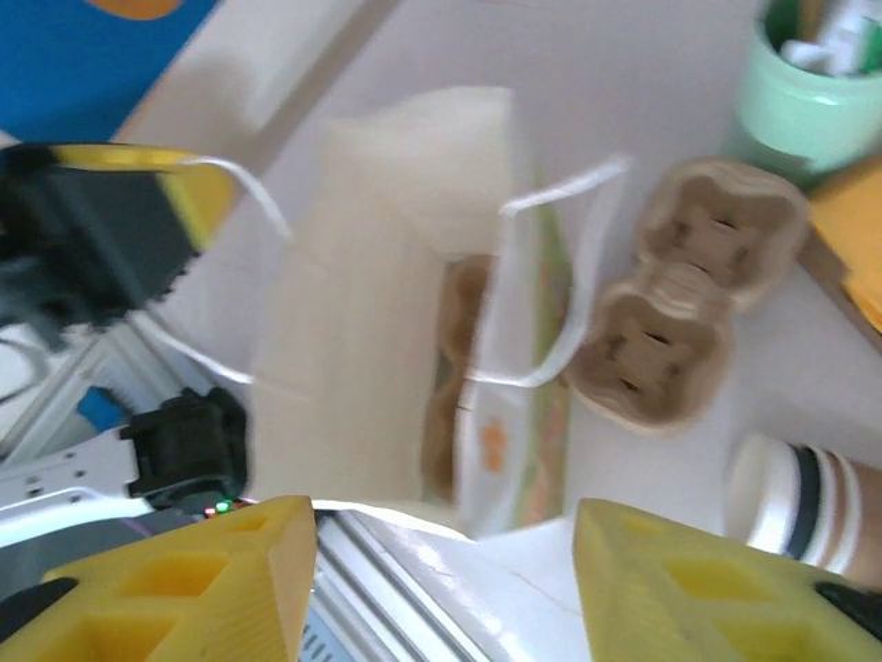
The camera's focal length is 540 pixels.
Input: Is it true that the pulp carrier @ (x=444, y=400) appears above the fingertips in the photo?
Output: yes
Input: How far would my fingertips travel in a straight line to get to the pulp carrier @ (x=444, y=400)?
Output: approximately 35.7 centimeters
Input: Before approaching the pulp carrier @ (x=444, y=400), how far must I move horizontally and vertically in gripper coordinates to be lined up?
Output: right 0.1 centimeters / down 18.2 centimeters
